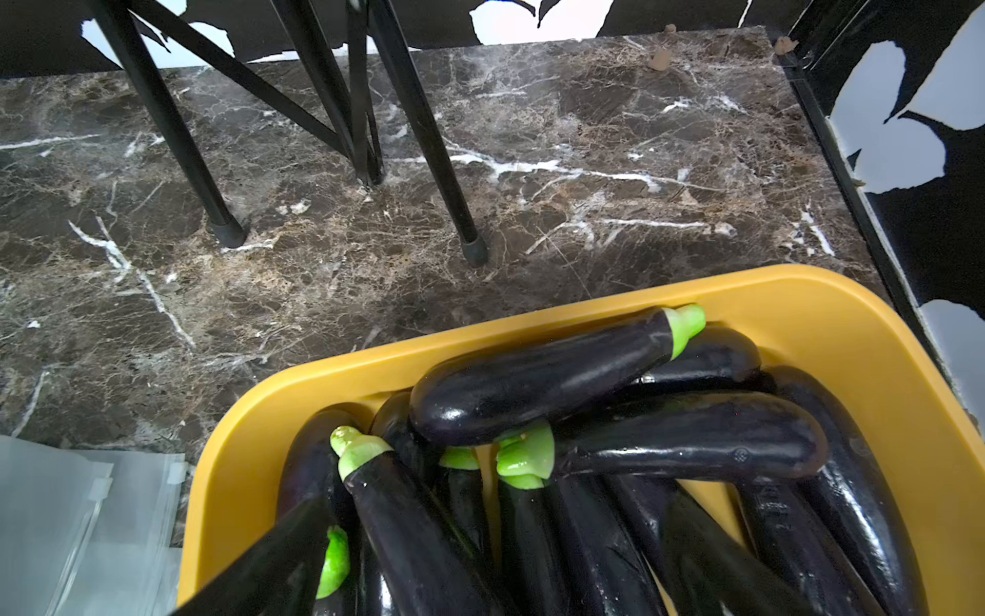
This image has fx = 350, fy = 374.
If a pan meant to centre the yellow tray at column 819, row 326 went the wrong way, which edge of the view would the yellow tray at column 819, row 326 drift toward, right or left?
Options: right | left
right
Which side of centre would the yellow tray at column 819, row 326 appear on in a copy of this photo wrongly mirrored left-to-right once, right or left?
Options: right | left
left
